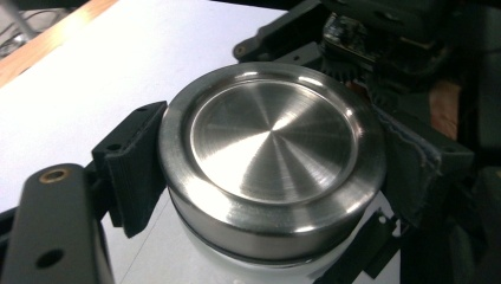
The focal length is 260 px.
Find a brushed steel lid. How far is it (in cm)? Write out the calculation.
Pixel: (272, 155)
Opposite edges: (166, 170), (381, 151)
Apparent span = √((381 − 166)² + (170 − 151)²) = 216 px
Real span ≈ 6.8 cm
Depth = focal length × real span / apparent span = 260 × 6.8 / 216 = 8.2 cm
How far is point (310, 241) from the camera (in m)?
0.071
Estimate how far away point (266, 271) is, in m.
0.081
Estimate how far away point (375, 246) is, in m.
0.103
